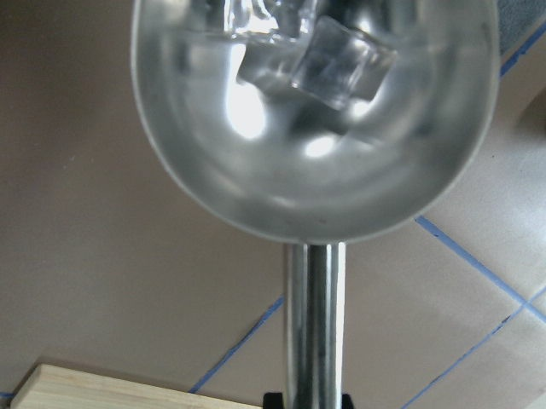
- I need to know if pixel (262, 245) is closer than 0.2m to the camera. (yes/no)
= No
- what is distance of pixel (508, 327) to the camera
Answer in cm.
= 65.3
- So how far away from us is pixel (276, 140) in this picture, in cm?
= 14.6
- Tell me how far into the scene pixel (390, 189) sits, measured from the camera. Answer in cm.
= 13.5
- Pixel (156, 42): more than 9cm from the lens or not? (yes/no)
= Yes
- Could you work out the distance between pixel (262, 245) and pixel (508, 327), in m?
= 0.503
